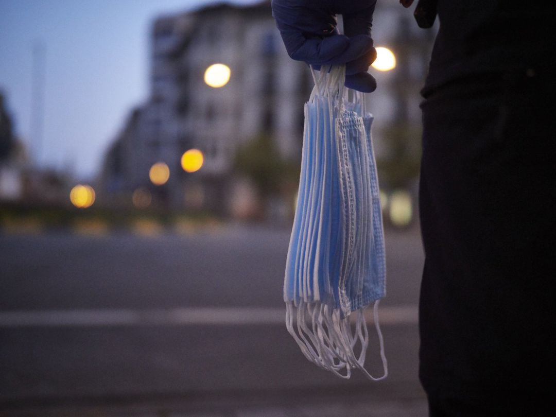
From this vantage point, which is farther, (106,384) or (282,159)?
(282,159)

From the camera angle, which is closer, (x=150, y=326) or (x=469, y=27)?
(x=469, y=27)

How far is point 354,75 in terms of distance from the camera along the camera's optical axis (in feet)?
3.52

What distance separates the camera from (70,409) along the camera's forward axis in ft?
9.59

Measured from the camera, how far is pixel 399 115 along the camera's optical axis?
37.7 metres

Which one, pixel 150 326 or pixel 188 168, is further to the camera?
pixel 188 168

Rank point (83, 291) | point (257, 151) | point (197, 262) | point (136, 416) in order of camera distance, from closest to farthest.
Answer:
point (136, 416) < point (83, 291) < point (197, 262) < point (257, 151)

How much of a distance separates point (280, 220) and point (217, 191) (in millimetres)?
6409

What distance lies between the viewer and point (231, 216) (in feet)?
145

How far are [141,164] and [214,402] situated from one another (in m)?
62.3

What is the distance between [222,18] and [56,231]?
26.0 m

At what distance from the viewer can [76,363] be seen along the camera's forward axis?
3723 mm

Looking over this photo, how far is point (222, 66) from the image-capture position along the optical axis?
80.4 inches

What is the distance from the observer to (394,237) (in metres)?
26.4

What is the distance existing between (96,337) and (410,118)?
117 ft

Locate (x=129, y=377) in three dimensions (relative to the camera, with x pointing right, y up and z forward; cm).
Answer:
(-89, -102, 345)

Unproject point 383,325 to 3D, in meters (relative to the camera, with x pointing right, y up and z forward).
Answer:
(0.94, -1.03, 5.09)

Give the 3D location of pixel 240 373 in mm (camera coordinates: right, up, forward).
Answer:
(-234, -1035, 3598)

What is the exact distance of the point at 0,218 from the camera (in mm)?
22422

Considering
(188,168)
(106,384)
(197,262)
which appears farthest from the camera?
(188,168)

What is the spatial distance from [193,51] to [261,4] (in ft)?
30.9

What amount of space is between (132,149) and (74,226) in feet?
163

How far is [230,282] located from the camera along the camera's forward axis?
7883mm
